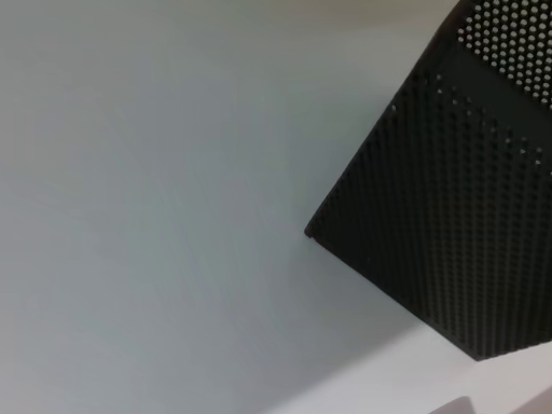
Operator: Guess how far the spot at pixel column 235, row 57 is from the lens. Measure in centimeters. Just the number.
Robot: 23.6
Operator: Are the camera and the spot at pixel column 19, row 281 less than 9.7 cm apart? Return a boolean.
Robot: False
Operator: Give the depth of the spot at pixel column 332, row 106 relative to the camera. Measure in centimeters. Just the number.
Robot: 23.6
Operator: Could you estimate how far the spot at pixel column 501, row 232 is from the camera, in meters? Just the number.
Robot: 0.148
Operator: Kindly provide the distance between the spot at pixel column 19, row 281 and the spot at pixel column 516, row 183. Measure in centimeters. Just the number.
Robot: 14.0
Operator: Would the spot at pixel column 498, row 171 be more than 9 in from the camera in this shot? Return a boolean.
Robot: False
